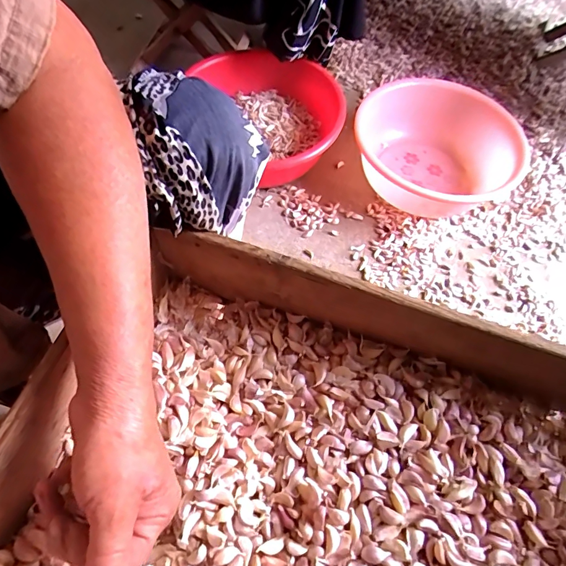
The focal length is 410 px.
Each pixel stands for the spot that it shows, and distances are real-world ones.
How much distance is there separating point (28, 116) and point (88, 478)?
0.220 metres

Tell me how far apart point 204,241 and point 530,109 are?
1104mm

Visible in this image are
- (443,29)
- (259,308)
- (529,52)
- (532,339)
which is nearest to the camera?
(532,339)

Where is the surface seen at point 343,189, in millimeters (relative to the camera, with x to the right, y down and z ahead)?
(138, -213, 932)

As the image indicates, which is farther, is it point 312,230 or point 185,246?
point 312,230

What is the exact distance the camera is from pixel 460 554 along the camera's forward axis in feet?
1.034

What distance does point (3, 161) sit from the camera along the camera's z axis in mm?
270

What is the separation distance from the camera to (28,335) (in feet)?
1.108

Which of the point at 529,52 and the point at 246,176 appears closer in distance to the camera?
the point at 246,176

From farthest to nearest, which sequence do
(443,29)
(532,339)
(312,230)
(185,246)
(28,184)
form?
(443,29)
(312,230)
(185,246)
(532,339)
(28,184)

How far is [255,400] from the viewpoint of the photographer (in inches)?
14.76

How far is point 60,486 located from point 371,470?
236 mm

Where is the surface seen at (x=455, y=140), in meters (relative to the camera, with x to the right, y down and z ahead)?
(0.410, -0.338, 0.969)

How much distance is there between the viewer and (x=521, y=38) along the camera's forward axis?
3.860 ft

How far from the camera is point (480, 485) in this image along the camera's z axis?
34.7 cm

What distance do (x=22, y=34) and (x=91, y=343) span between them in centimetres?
18.2

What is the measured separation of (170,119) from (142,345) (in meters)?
0.170

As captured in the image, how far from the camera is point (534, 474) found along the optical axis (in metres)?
0.340

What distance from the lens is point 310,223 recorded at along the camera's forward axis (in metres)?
0.889

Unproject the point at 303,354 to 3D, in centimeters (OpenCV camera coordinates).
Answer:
(2.0, 7.0, 39.7)

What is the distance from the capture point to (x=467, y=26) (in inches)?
47.63

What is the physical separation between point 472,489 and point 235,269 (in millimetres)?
276

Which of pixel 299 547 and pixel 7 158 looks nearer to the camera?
pixel 7 158
